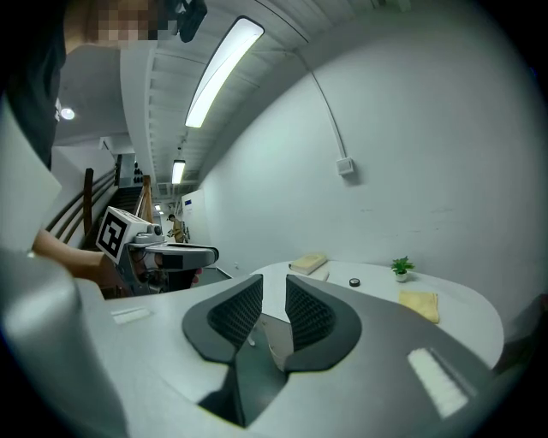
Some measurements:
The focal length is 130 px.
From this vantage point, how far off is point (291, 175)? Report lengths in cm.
Around 99.1 cm.
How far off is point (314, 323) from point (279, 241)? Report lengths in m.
Around 1.131 m.
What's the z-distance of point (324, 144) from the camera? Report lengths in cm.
Around 75.4 cm.
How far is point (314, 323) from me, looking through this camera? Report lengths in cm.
Around 6.8 cm.
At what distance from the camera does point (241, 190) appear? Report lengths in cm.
Around 158.4 cm.
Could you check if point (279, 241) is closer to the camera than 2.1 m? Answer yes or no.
Yes.
